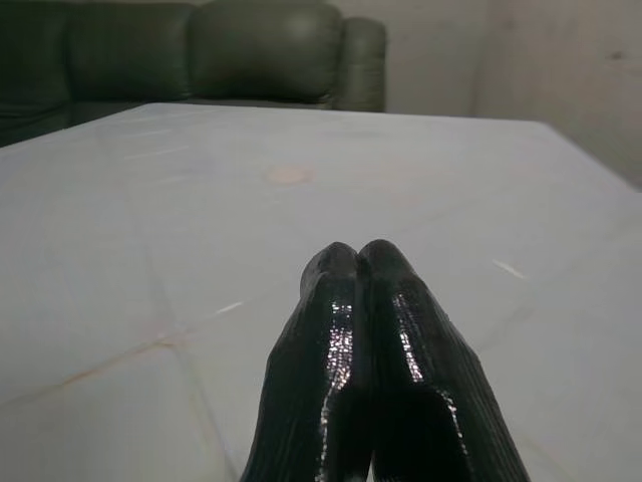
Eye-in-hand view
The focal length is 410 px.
Is pixel [243, 248] further away from the camera than pixel [170, 431]?
=> yep
Say the depth of pixel [179, 312]. Answer in inches.
=> Roughly 8.4 inches.
Is it the case that pixel [316, 259] lies farther from the camera than pixel [417, 293]?
=> yep
